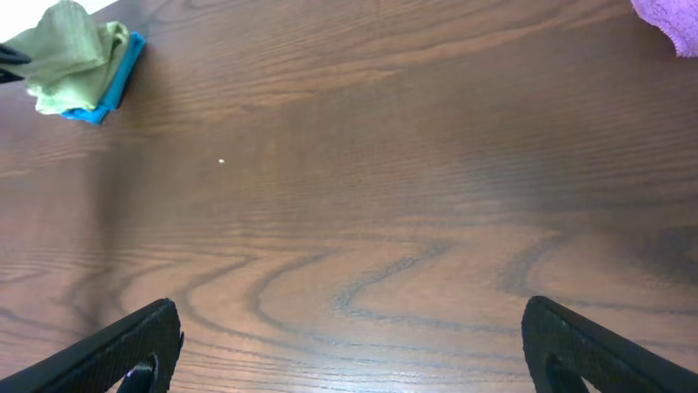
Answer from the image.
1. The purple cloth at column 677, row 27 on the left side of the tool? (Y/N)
N
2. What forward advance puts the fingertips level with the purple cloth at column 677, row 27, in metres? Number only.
0.212
